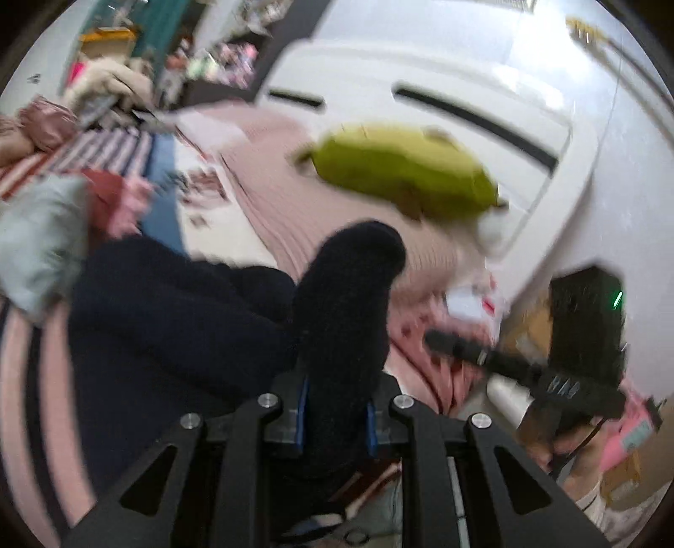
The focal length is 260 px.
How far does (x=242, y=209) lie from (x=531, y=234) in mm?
615

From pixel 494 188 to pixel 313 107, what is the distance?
80.5 cm

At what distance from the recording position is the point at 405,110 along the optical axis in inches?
24.18

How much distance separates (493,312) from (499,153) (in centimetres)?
37.8

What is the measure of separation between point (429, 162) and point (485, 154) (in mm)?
277

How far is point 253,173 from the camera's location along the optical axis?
1.584 feet

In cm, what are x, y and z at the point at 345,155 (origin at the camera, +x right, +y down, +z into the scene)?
(1.7, -23.0, 41.9)

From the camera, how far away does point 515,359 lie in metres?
0.12

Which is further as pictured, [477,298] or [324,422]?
[477,298]

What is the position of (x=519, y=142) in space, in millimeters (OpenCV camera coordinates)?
(439, -340, 430)

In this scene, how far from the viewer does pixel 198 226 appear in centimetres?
37.2

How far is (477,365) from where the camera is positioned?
5.49 inches

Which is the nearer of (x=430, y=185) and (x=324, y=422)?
(x=324, y=422)

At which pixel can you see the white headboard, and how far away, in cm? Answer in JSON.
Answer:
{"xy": [442, 97], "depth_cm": 53.6}

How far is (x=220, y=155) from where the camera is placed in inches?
24.92

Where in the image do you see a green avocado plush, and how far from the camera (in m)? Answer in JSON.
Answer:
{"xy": [400, 173], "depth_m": 0.385}

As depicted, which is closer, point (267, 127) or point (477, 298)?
point (477, 298)

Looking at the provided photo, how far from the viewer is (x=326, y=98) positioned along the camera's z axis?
806mm

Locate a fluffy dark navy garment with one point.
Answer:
(176, 320)

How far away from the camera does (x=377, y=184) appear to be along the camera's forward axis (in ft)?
1.36
